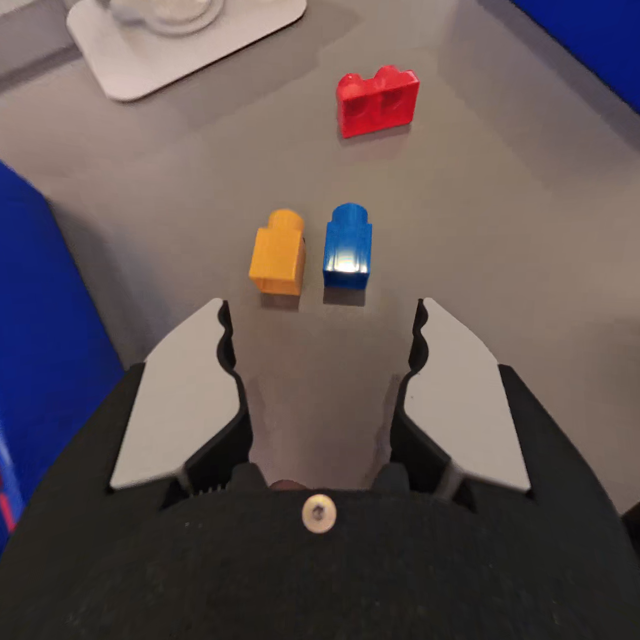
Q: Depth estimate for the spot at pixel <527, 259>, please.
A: That's 21.2 cm.
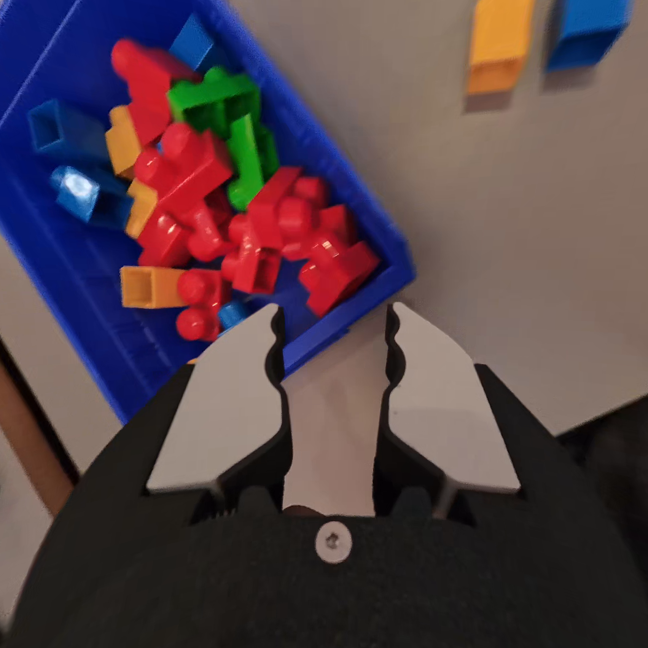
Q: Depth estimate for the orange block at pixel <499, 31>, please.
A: That's 18.6 cm.
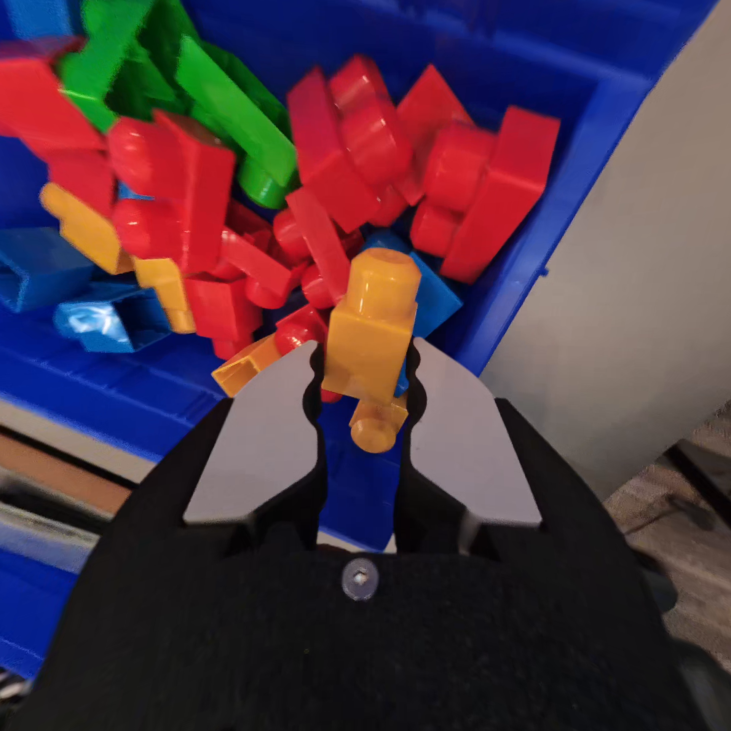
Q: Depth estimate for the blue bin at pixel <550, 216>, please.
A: That's 11.7 cm.
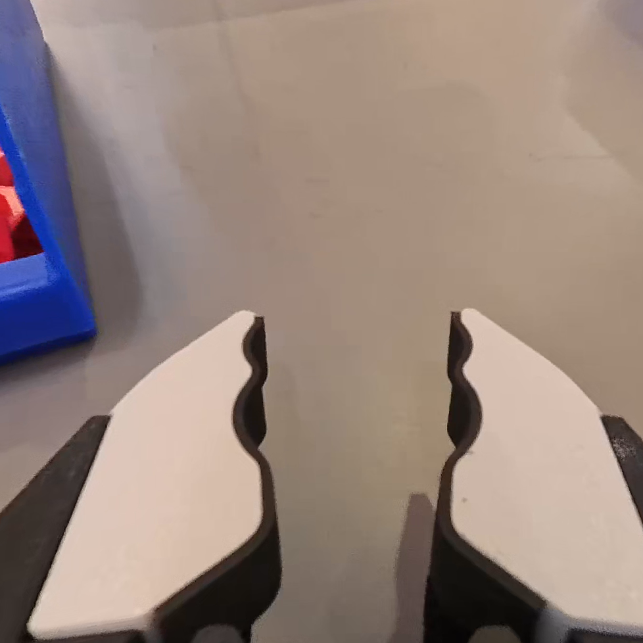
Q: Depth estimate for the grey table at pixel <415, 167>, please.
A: That's 27.6 cm.
